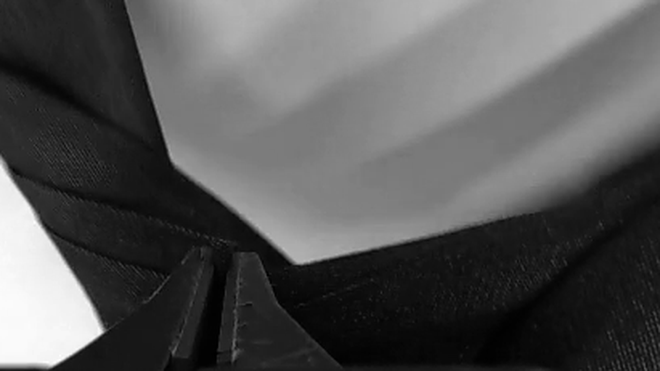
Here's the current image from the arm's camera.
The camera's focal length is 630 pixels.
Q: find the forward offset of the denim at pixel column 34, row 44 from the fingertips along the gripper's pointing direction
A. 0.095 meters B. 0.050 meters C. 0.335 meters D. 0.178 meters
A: A. 0.095 meters
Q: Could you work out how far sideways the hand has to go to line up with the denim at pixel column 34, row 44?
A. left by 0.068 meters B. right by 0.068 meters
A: A. left by 0.068 meters
